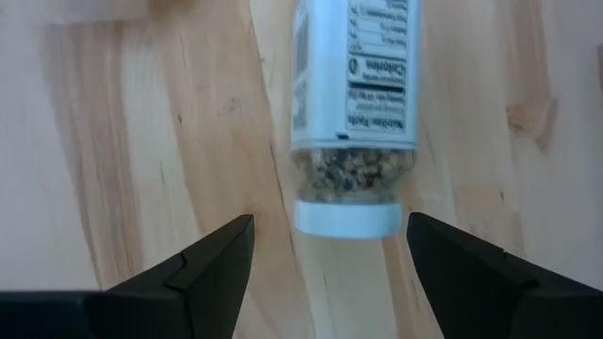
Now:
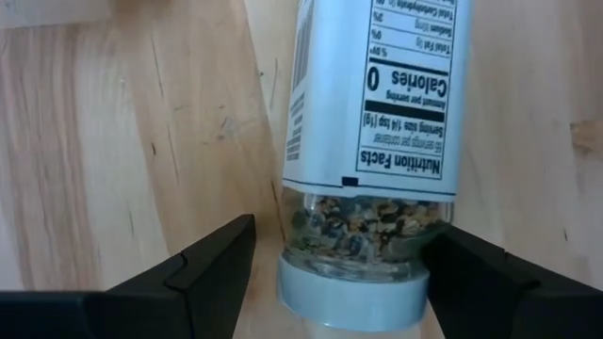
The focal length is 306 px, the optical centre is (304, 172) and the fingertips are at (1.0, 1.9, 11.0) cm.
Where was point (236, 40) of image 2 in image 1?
[243, 34]
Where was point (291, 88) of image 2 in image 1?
[292, 72]
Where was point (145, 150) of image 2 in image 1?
[173, 119]
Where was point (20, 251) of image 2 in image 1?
[79, 198]
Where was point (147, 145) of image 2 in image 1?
[175, 115]
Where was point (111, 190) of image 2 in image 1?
[147, 148]
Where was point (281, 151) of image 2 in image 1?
[279, 118]
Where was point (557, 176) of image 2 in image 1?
[496, 147]
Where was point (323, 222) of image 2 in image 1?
[325, 168]
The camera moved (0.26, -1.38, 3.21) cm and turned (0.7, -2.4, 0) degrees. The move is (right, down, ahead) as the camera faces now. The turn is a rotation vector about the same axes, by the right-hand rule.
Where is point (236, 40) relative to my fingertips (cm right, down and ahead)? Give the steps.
Same point in image 1: (243, 34)
Lens distortion: small
With the camera's turn undone = (243, 34) rotated by (-0.7, 2.4, 0) degrees = (257, 39)
Shift in x = 257 − 236 = 21 px
Pixels from centre = 257 − 304 = -47 px
Depth = (focal length × move right − pixels from centre × move ahead) / shift = (306 × 0.26 − (-47) × 3.21) / 21 = (79.56 − (-150.87)) / 21 = 230.43 / 21 = 11.0 cm
Right of the camera = (x − centre x) × depth / focal length = (236 − 304) × 11.0 / 306 = -2.4 cm
Down from the camera = (y − centre y) × depth / focal length = (40 − 172) × 11.0 / 306 = -4.7 cm
From the fingertips = (right, down, depth) − fingertips = (-2.4, -4.7, 11.0) − (1.0, 1.9, 11.0) = (-3.4, -6.6, 0.0) cm
Between the fingers? no
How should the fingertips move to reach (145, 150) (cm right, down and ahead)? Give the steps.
Same point in image 1: (173, 119)
Lens distortion: small
With the camera's turn undone = (173, 119) rotated by (-0.7, 2.4, 0) degrees = (188, 124)
Shift in x = 188 − 145 = 43 px
Pixels from centre = 188 − 304 = -116 px
Depth = (focal length × move right − pixels from centre × move ahead) / shift = (306 × 0.26 − (-116) × 3.21) / 43 = (79.56 − (-372.36)) / 43 = 451.92 / 43 = 10.5 cm
Right of the camera = (x − centre x) × depth / focal length = (145 − 304) × 10.5 / 306 = -5.5 cm
Down from the camera = (y − centre y) × depth / focal length = (150 − 172) × 10.5 / 306 = -0.8 cm
From the fingertips = (right, down, depth) − fingertips = (-5.5, -0.8, 10.5) − (1.0, 1.9, 11.0) = (-6.5, -2.7, -0.5) cm
Between the fingers? no
